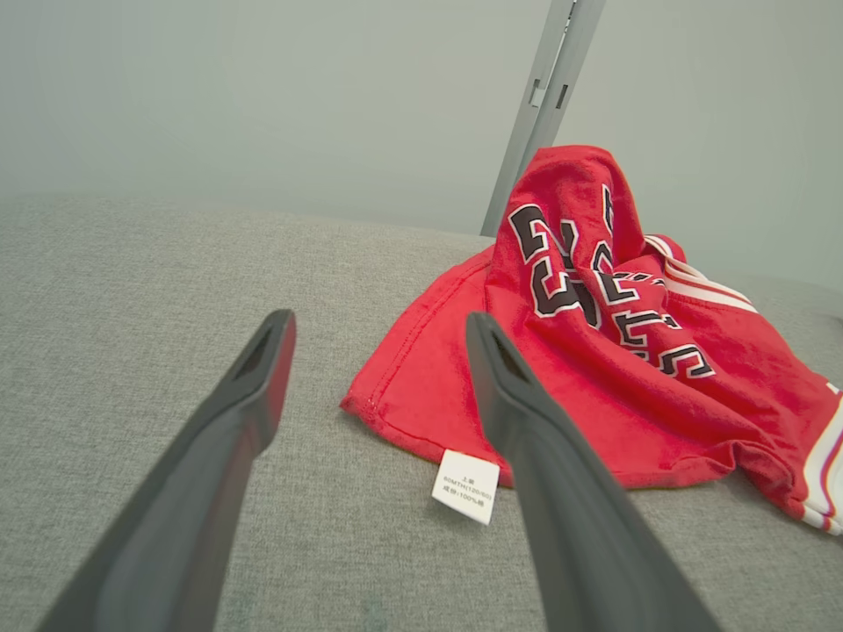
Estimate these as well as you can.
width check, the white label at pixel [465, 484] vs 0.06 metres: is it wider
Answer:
no
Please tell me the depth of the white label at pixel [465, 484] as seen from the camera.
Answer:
Somewhere near 0.19 metres.
